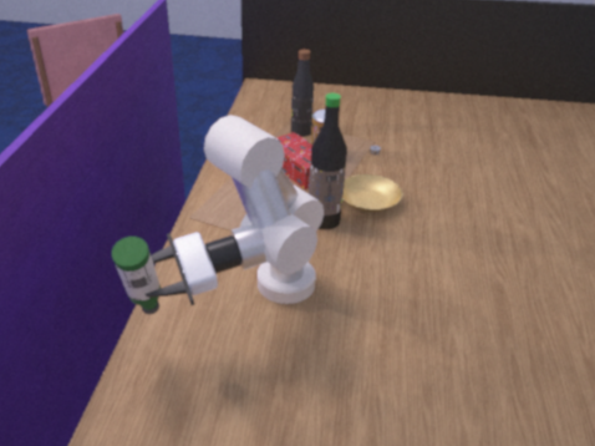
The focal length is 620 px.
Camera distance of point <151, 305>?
0.98 m
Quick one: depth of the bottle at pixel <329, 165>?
1.29 m
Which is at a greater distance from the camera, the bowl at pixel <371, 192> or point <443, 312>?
the bowl at pixel <371, 192>
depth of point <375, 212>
1.45 m
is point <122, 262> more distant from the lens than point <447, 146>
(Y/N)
N
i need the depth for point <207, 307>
1.17 m
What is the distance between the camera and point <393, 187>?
1.50 m
